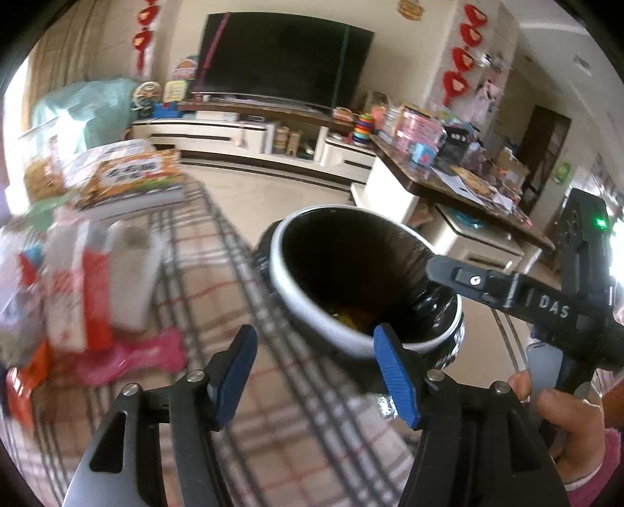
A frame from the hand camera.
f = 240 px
The 3D distance between point [118, 218] and point [402, 120] comes to 1.3 m.
From where the picture was taken, point [464, 179] is about 0.9 m away.
In terms of distance to the camera, between point [374, 194] and point [270, 171] the larger belongs to point [270, 171].
As the crow flies, point [464, 179] to point [445, 98] is 1.1 m.
